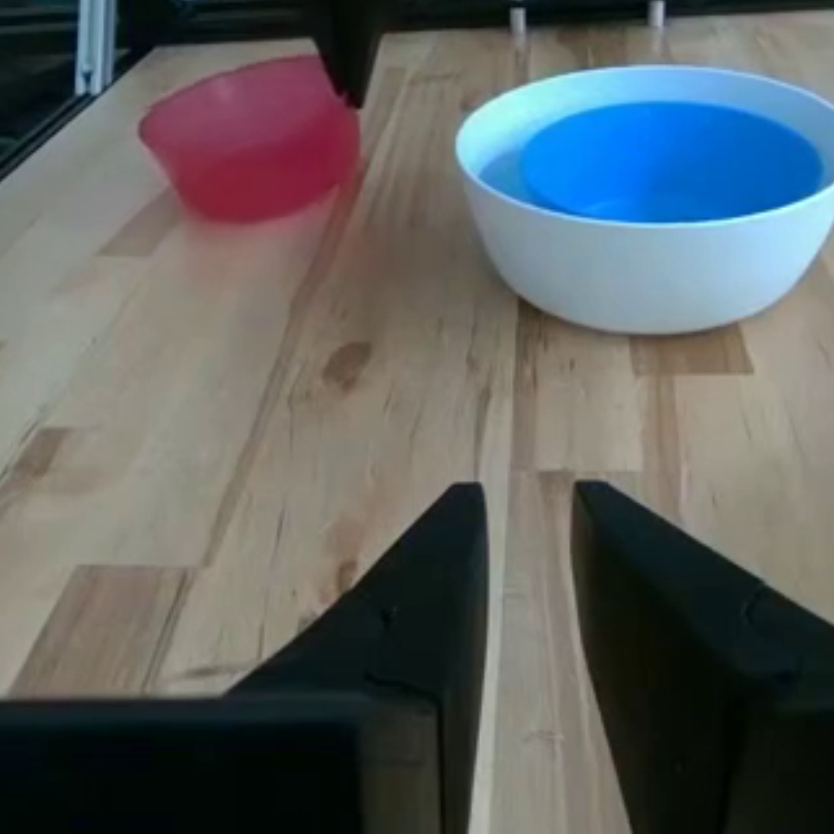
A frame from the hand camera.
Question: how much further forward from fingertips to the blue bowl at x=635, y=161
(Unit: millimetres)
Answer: 316 mm

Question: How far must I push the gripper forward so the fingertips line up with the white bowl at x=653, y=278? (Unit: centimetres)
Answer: 19.9 cm

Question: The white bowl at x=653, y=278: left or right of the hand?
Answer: right

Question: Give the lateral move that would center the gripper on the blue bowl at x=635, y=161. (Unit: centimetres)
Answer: right: 7.9 cm

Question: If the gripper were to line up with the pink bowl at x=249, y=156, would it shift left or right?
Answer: left

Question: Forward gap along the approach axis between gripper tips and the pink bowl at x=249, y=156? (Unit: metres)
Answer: 0.331 m

